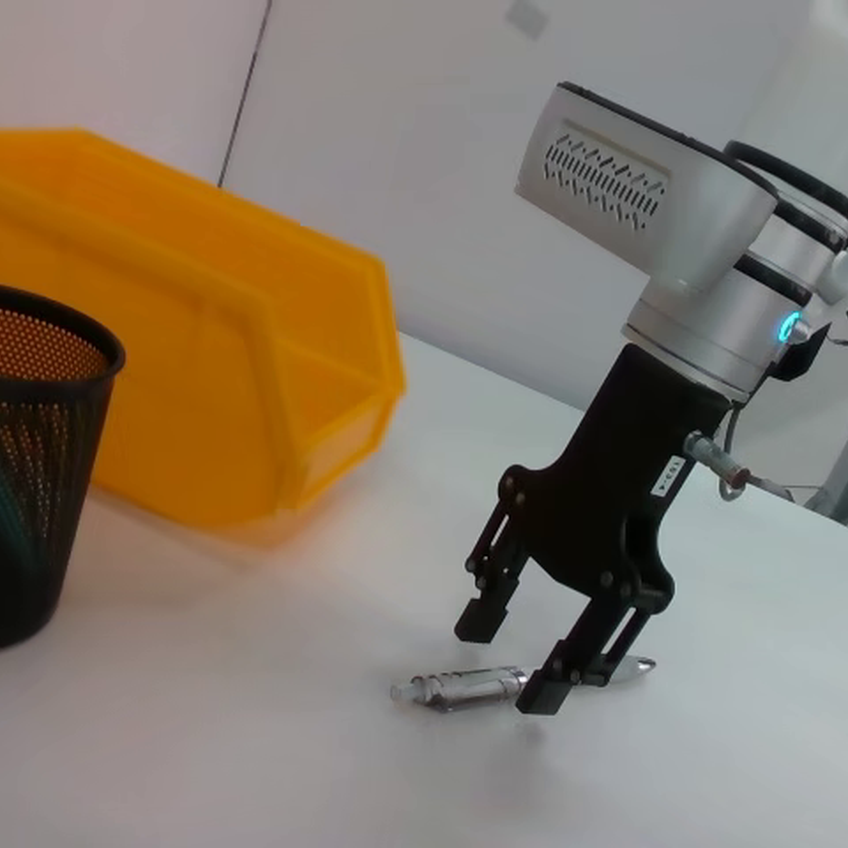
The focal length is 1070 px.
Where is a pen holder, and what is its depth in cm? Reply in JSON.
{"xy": [15, 477], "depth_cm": 35.3}
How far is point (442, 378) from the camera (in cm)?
83.3
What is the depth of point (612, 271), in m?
0.875
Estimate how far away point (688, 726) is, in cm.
50.0
